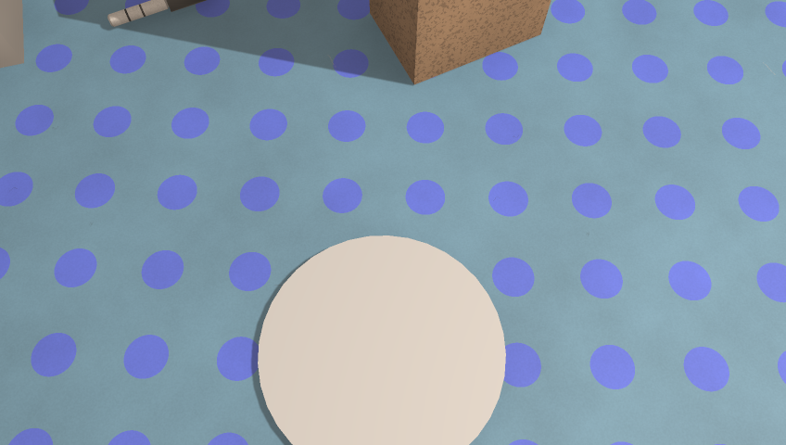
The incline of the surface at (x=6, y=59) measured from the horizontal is 90°.
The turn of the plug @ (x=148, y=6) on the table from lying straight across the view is 25°.
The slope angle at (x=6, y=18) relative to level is 90°.
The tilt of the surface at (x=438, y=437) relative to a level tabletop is 0°.
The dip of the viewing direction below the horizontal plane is 65°.
